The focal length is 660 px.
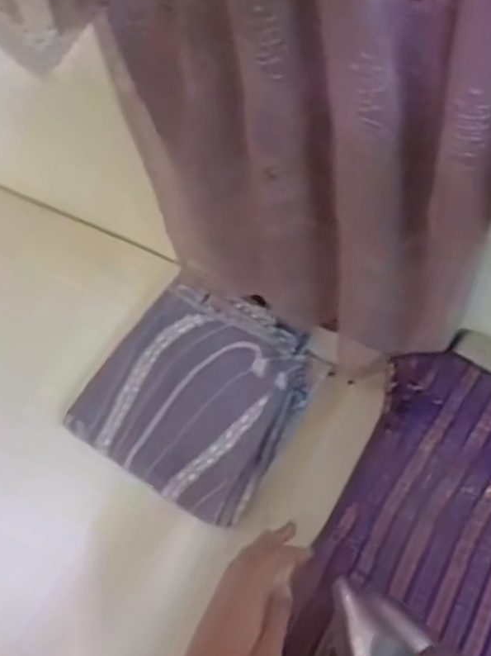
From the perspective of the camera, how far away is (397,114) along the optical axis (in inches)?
18.15

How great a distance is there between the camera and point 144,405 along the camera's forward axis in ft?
2.644

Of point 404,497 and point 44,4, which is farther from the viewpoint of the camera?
point 404,497

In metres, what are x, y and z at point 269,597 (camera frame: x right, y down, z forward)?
(0.019, 0.202, 0.502)

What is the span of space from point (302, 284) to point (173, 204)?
6.52 inches

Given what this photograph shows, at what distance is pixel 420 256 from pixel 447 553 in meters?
0.261

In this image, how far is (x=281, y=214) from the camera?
63.2 cm

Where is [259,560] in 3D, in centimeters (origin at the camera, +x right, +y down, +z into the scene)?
(1.1, 18.0, 51.7)

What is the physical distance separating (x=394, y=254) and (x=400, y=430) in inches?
6.77

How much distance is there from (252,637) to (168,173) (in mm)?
423

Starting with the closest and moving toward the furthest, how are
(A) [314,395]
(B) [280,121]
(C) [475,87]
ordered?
(C) [475,87] → (B) [280,121] → (A) [314,395]

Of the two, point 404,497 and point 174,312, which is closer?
point 404,497

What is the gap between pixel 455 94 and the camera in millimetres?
398

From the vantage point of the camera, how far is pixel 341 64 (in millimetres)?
440

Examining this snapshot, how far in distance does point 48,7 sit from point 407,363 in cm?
47.0

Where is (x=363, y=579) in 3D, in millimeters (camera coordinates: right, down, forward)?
(100, 212, 559)

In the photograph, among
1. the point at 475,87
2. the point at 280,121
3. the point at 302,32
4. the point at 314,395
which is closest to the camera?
the point at 475,87

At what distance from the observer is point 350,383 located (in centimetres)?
81.7

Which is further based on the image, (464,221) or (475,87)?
(464,221)

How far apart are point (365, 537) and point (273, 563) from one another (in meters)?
0.110

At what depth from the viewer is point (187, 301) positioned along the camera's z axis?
859 mm

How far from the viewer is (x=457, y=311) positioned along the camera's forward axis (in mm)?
620

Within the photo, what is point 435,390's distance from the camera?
2.120ft
